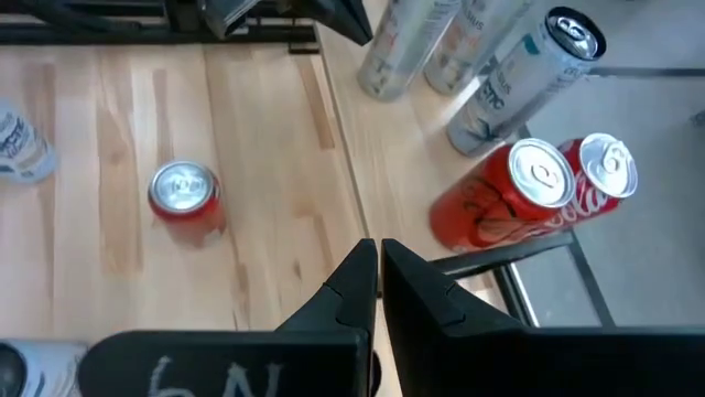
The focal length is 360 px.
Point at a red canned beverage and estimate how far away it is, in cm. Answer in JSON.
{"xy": [510, 194], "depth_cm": 24.7}
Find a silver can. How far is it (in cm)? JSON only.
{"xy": [483, 22], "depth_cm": 33.3}
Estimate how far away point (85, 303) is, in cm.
37.8
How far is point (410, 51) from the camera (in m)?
0.336
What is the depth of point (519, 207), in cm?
24.7
